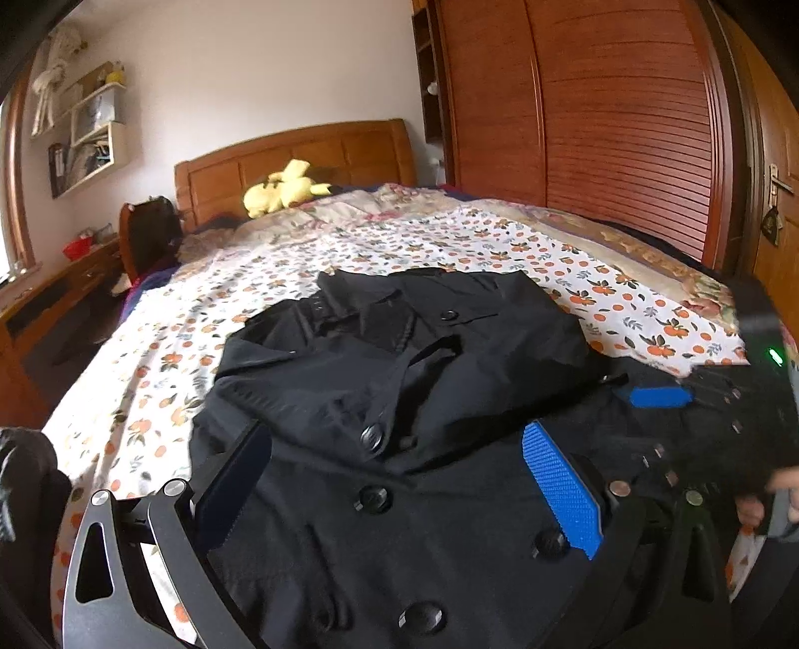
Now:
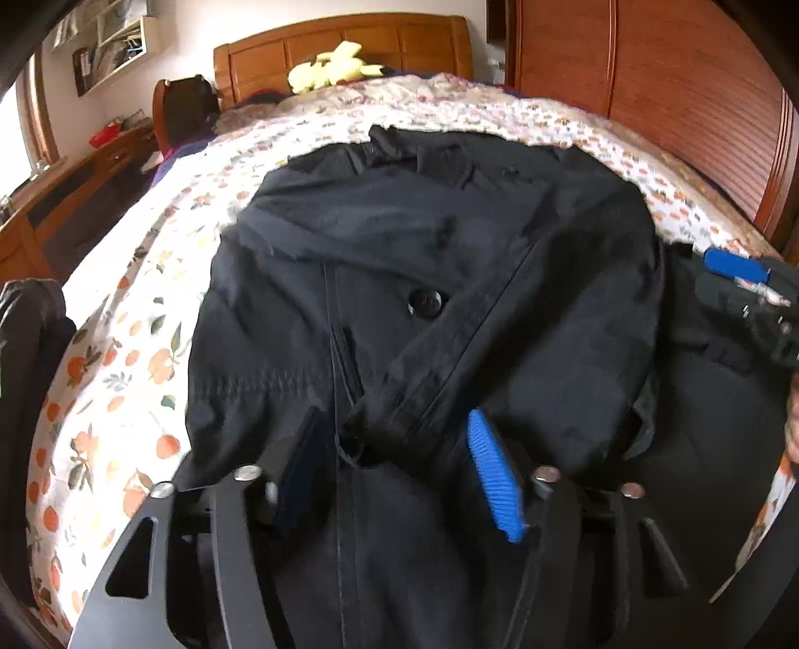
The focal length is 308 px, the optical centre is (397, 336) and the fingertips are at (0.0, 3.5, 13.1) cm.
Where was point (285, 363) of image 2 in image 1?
[266, 555]
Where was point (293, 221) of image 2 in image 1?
[253, 411]
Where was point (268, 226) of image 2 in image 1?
[232, 418]
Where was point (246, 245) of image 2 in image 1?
[215, 436]
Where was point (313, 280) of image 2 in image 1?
[277, 475]
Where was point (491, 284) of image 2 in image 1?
[431, 481]
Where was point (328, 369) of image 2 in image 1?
[301, 560]
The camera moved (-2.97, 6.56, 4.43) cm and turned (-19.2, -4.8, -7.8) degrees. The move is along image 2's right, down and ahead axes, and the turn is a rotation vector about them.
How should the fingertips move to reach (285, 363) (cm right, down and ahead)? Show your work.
Match in image 1: (266, 555)
Lens distortion: too large to triangulate
Depth by eye ≈ 17.0 cm
Right of the camera ≈ -6.5 cm
Down from the camera ≈ 1.6 cm
Offset = (right, down, depth) - fingertips = (-6.5, 1.6, 17.0) - (0.0, 3.5, 13.1) = (-6.5, -1.9, 3.9) cm
Between the fingers? no
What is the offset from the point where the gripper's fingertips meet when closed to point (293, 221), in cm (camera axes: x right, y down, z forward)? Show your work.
Match in image 1: (253, 411)
Lens distortion: too large to triangulate
Depth by eye ≈ 25.9 cm
Right of the camera ≈ -9.6 cm
Down from the camera ≈ -10.6 cm
Offset = (right, down, depth) - fingertips = (-9.6, -10.6, 25.9) - (0.0, 3.5, 13.1) = (-9.6, -14.1, 12.8) cm
Between the fingers? no
